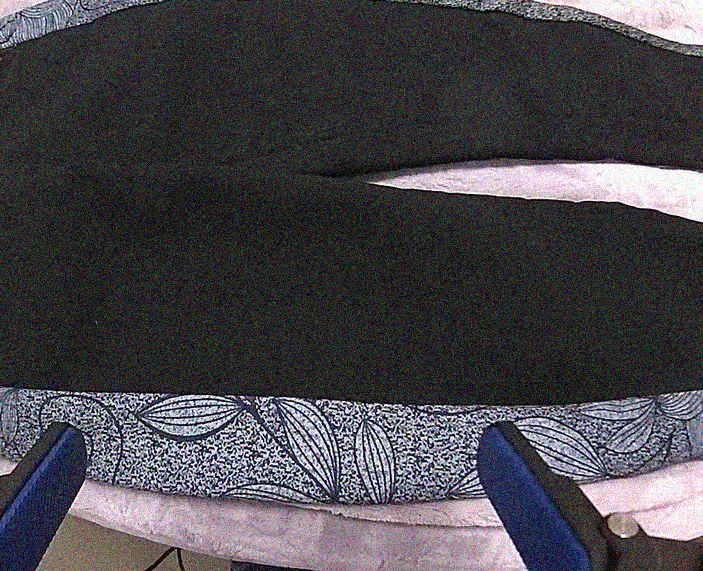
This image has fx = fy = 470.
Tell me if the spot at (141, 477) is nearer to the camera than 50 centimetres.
yes
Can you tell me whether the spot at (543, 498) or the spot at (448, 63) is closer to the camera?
the spot at (543, 498)
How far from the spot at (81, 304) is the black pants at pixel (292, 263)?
11.6 centimetres
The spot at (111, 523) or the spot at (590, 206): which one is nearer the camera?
the spot at (111, 523)
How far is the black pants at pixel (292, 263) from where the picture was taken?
23.0 centimetres
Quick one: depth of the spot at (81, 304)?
21.8 centimetres
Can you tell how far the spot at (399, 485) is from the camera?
20.4 centimetres
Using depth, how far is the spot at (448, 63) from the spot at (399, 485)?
26.0 centimetres
